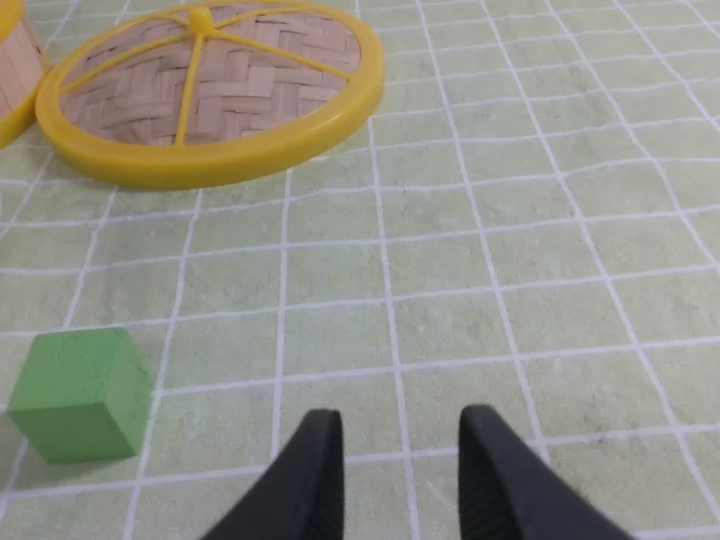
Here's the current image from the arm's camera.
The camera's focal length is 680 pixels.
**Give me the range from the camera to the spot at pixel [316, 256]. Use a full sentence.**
The estimated depth of the spot at pixel [316, 256] from the camera is 32.2 cm.

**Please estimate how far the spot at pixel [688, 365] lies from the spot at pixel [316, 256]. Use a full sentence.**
The distance of the spot at pixel [688, 365] from the spot at pixel [316, 256] is about 16.5 cm.

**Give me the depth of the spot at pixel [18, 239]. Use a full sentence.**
The camera's distance to the spot at pixel [18, 239] comes out to 35.4 cm.

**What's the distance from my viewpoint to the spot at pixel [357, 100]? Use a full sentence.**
The spot at pixel [357, 100] sits 39.8 cm from the camera.

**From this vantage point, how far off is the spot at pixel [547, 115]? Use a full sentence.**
From the lens, the spot at pixel [547, 115] is about 39.1 cm away.

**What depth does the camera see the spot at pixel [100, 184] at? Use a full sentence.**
From the viewpoint of this photo, the spot at pixel [100, 184] is 38.4 cm away.

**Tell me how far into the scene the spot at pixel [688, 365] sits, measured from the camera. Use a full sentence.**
In camera coordinates, the spot at pixel [688, 365] has a depth of 25.5 cm.

